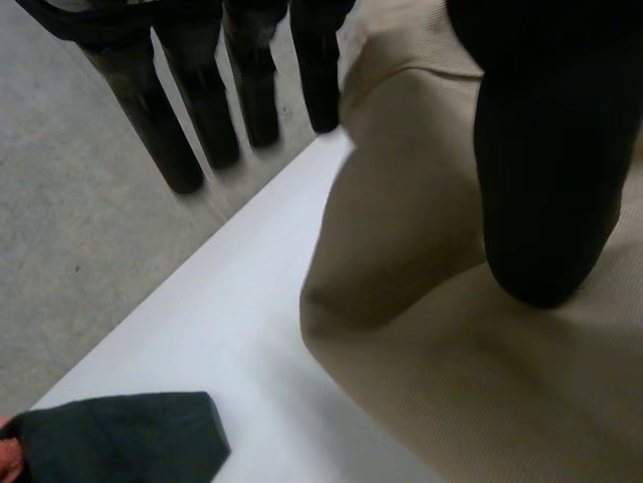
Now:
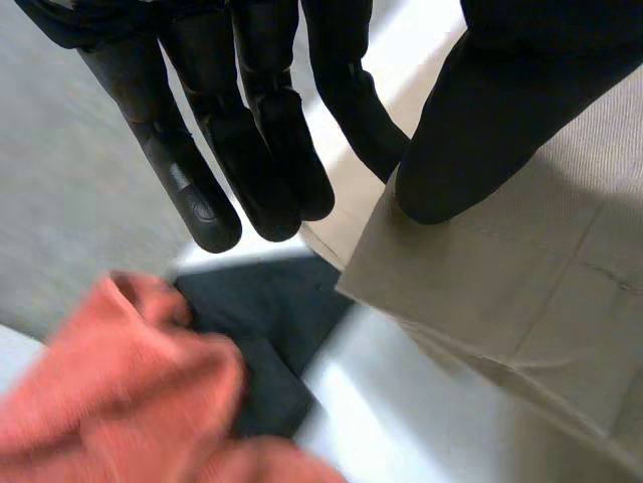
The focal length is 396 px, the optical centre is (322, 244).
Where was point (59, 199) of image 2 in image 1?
out of view
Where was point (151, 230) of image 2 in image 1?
[30, 349]
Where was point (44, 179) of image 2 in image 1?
out of view
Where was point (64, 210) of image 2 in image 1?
out of view
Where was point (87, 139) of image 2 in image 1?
out of view
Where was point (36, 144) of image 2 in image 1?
out of view
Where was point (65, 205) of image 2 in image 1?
out of view
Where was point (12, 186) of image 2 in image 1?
out of view
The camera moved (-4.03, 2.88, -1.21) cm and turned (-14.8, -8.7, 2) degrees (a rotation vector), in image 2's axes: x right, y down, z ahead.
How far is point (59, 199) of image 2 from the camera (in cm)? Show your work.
In image 1: out of view, so can't triangulate
Depth by eye ≈ 57.0 cm
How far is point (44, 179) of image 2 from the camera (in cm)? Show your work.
In image 1: out of view, so can't triangulate
Depth by eye ≈ 55.5 cm
